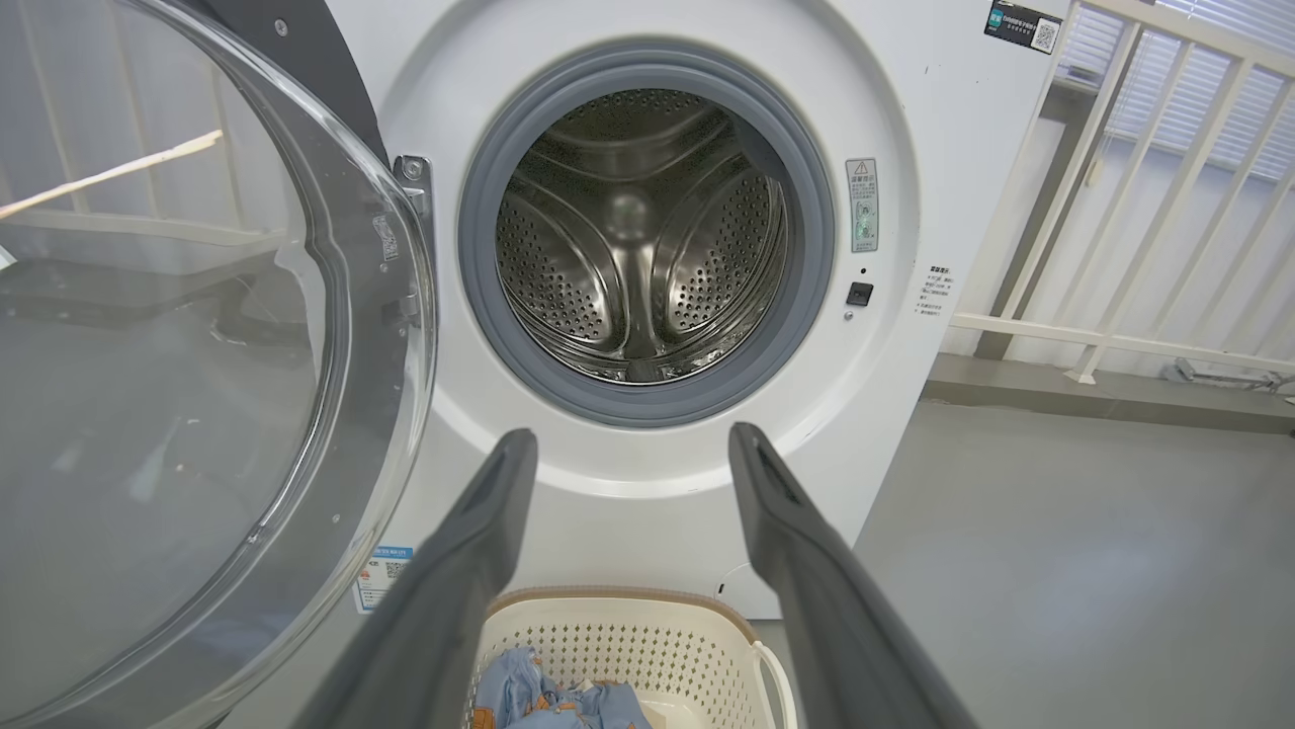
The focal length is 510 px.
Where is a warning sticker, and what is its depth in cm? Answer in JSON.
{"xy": [861, 168], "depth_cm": 41.0}
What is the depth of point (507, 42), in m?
0.346
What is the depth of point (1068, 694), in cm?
59.3
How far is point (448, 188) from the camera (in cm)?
38.3
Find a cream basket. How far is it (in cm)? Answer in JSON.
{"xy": [663, 641], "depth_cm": 52.0}
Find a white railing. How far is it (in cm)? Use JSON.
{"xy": [1113, 337], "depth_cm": 129.1}
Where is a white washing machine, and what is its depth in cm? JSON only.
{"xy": [659, 244], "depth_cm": 72.6}
